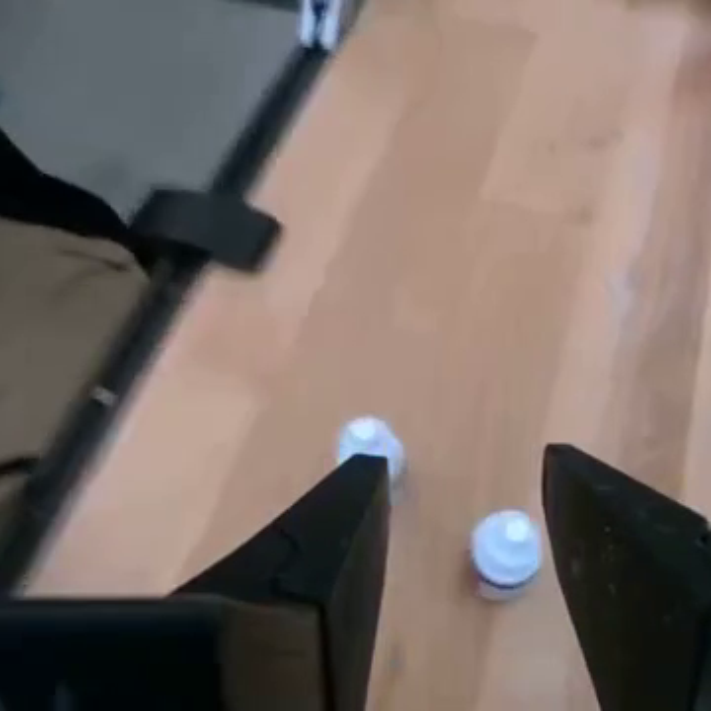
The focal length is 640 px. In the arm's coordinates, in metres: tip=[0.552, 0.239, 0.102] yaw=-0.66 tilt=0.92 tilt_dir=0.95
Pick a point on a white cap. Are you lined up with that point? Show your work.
White cap: pixel (506, 546)
Where the gripper would land if it went straight down: (460, 589)
Gap right in the image ≈ 0.011 m
Gap up in the image ≈ 0.001 m
Image right, in the arm's axes = (cos(yaw), sin(yaw)) = (cos(-0.66), sin(-0.66)) = (0.790, -0.613)
Image up, in the arm's axes = (-sin(yaw), cos(yaw)) = (0.613, 0.790)
Move = gap right × image right + gap up × image up = 0.011 × (0.790, -0.613) + 0.001 × (0.613, 0.790) = (0.009, -0.006) m
Goal = tip + move = (0.552, 0.239) + (0.009, -0.006) = (0.561, 0.233) m
Length of the move = √(0.009² + (-0.006)²) = 0.011 m
Lined up (within 0.02 m)? 0.011 < 0.02, so yes
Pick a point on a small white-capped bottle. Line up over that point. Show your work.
Small white-capped bottle: pixel (366, 437)
Where the gripper would land if it went straight down: (460, 589)
Gap right in the image ≈ -0.024 m
Gap up in the image ≈ 0.027 m
Image right, in the arm's axes = (cos(yaw), sin(yaw)) = (cos(-0.66), sin(-0.66)) = (0.790, -0.613)
Image up, in the arm's axes = (-sin(yaw), cos(yaw)) = (0.613, 0.790)
Move = gap right × image right + gap up × image up = -0.024 × (0.790, -0.613) + 0.027 × (0.613, 0.790) = (-0.002, 0.036) m
Goal = tip + move = (0.552, 0.239) + (-0.002, 0.036) = (0.550, 0.275) m
Length of the move = √((-0.002)² + 0.036²) = 0.036 m
Already lined up (within 0.02 m)? 0.036 ≥ 0.02, so no
